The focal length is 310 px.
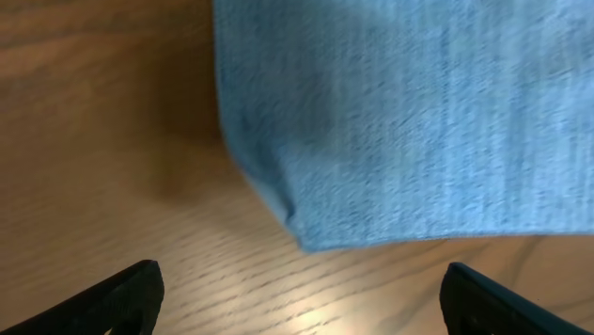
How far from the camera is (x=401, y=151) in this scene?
0.565 ft

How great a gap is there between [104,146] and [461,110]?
0.193 meters

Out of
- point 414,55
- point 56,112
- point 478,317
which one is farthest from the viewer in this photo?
point 414,55

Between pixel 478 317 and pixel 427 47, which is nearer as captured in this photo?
pixel 478 317

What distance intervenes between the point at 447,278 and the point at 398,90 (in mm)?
109

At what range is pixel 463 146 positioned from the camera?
0.580 feet

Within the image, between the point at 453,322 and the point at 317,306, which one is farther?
the point at 317,306

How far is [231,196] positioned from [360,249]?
79mm

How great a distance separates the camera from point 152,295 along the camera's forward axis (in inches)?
3.57

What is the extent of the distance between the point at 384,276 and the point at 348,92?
10.8 centimetres

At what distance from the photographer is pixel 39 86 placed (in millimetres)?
145

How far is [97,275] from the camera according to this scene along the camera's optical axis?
0.513 feet

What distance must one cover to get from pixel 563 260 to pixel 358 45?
0.190 meters

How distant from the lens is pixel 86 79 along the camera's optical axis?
14.8 centimetres

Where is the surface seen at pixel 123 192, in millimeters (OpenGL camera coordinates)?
(-88, -13, -154)

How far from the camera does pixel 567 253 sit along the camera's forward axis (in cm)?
19.4

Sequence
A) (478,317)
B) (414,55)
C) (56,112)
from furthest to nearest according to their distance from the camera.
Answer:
1. (414,55)
2. (56,112)
3. (478,317)

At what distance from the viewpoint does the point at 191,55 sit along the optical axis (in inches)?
6.03

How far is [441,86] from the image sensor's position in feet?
0.562

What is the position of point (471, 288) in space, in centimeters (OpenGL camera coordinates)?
(4.6, -3.2, -7.9)

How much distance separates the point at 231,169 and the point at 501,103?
0.526 ft

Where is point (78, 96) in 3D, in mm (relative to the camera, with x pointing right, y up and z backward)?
(-106, 34, -148)

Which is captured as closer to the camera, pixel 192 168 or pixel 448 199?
pixel 192 168
